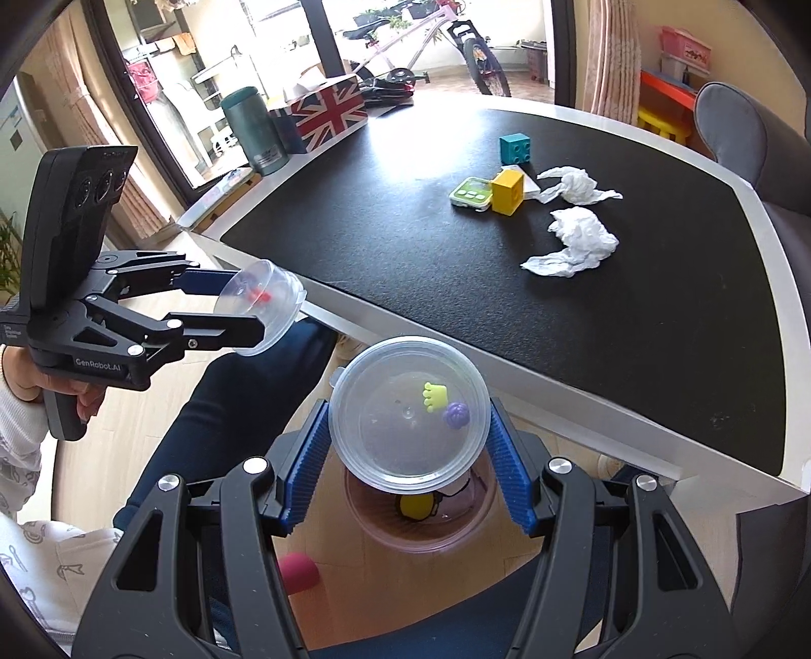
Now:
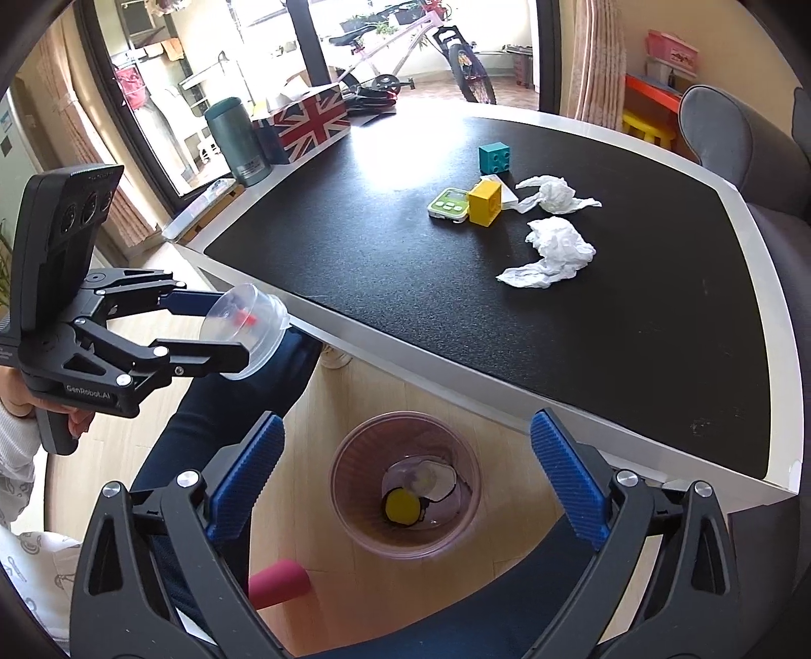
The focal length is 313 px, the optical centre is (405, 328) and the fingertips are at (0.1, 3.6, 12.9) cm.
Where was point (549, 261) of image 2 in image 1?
[573, 250]
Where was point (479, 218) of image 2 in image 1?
[502, 207]
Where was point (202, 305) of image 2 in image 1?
[216, 283]
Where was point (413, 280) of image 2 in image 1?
[437, 266]
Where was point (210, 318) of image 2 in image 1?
[224, 296]
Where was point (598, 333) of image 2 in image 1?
[621, 323]
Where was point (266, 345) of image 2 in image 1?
[280, 322]
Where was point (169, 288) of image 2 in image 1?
[182, 267]
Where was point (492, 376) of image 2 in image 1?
[518, 364]
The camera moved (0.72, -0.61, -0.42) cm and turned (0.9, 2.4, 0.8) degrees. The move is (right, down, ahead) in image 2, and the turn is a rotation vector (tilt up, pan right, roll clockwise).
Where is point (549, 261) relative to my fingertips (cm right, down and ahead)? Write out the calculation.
Match in image 1: (573, 250)
Lens distortion: too large to triangulate
Estimated depth ≈ 21.2 cm
Right of the camera ≈ 10.8 cm
Down from the camera ≈ -5.0 cm
Offset = (right, down, depth) - fingertips = (10.8, -5.0, 21.2) - (0.1, 3.6, 12.9) = (10.7, -8.6, 8.3) cm
Between the fingers? no
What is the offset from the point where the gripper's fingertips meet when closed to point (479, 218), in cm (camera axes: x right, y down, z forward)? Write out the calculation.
Match in image 1: (502, 207)
Lens distortion: small
With the camera's turn undone = (502, 207) rotated by (-0.9, -2.4, -0.8) degrees = (486, 213)
Parallax in x = 486 - 479 = 7 px, too small to triangulate
Estimated depth ≈ 26.4 cm
Right of the camera ≈ 6.7 cm
Down from the camera ≈ -9.9 cm
Offset = (right, down, depth) - fingertips = (6.7, -9.9, 26.4) - (0.1, 3.6, 12.9) = (6.6, -13.5, 13.5) cm
Between the fingers? no
